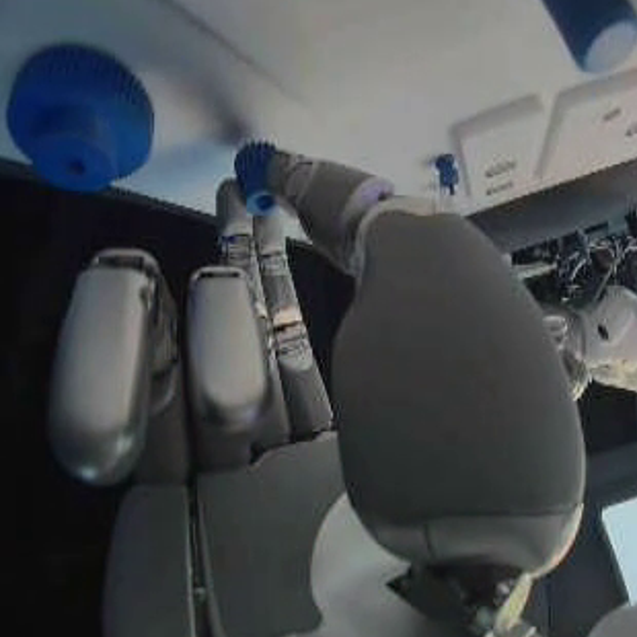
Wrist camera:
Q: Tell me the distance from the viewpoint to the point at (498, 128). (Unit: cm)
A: around 11.3 cm
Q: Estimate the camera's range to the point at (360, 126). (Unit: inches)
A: around 4.7 in
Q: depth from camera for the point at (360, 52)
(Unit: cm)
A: around 7.4 cm
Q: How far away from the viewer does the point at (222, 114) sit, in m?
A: around 0.099 m
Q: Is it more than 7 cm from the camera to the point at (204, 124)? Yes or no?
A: yes
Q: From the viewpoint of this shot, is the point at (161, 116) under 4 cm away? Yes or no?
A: no
